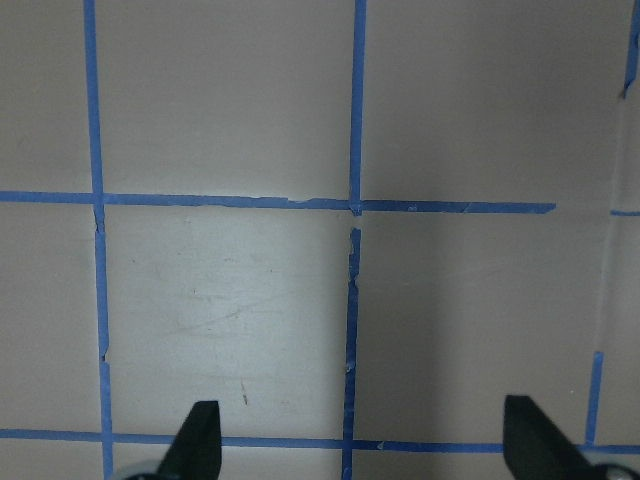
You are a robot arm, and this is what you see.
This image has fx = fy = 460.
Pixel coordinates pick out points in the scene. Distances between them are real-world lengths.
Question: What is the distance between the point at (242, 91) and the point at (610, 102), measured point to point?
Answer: 13.1 inches

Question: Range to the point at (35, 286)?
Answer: 17.5 inches

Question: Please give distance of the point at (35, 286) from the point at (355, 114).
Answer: 13.6 inches

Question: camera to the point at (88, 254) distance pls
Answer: 17.3 inches

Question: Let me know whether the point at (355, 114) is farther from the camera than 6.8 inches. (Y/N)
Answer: Y

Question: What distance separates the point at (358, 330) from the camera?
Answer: 17.6 inches

